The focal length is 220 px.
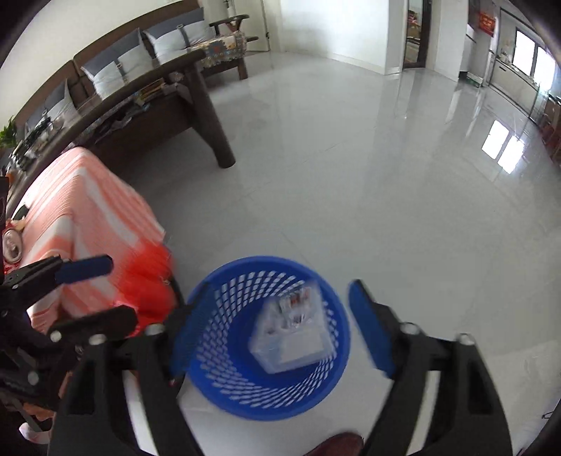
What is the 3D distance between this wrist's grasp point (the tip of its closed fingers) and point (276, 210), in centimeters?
55.6

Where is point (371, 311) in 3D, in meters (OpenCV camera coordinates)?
(0.039, 0.034, 0.083)

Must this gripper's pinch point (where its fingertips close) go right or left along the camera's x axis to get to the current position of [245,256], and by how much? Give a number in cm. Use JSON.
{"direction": "left", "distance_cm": 9.9}

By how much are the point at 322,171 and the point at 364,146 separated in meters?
0.262

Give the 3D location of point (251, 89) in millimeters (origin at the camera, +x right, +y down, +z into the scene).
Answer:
(-206, -1010, 1273)

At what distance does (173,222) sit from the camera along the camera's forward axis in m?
0.691

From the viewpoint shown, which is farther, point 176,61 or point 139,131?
point 139,131

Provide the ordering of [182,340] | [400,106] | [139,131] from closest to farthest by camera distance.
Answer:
[182,340] < [139,131] < [400,106]

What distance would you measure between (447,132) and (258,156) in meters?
1.125

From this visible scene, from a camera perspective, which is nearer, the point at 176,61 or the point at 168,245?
the point at 176,61

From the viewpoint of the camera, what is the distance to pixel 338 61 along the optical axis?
1615 mm

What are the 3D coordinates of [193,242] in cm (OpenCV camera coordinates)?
(-27.5, 3.0, 64.2)

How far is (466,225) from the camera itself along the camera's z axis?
577 millimetres

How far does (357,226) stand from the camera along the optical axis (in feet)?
2.035

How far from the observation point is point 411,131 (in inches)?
34.98

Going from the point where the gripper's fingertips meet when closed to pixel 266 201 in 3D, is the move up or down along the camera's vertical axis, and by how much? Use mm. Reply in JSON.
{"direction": "up", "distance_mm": 136}

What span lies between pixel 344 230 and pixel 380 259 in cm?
13.8

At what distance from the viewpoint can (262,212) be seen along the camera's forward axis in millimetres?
676

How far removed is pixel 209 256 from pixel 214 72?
4.872 ft

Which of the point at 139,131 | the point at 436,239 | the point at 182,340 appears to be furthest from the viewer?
the point at 139,131

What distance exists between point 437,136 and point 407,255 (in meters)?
0.829

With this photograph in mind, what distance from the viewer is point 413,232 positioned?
590mm

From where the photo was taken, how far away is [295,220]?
0.649m

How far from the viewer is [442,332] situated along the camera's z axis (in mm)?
418

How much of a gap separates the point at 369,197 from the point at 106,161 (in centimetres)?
109.1

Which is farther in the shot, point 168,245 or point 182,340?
point 168,245

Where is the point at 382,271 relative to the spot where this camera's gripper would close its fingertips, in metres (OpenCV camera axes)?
(0.278, 0.070, 0.410)
